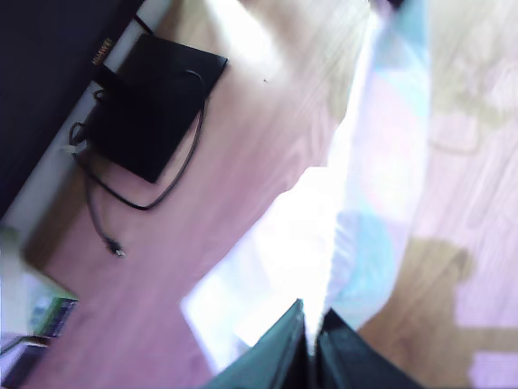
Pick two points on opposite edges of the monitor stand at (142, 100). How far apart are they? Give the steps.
Actual size ≈ 18.1 cm
Edges: (108, 159), (177, 43)
Size in the image = √((177 − 108)² + (159 − 43)²) = 135 px
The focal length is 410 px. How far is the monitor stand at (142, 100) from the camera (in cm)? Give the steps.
Depth = focal length × actual size ÷ size in the image = 410 × 18.1 ÷ 135 = 55.0 cm
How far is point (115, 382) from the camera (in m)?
0.425
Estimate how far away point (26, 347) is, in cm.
45.4
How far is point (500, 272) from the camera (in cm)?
31.8
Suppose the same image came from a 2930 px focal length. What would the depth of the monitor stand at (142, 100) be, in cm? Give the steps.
Depth = focal length × actual size ÷ size in the image = 2930 × 18.1 ÷ 135 = 392.8 cm
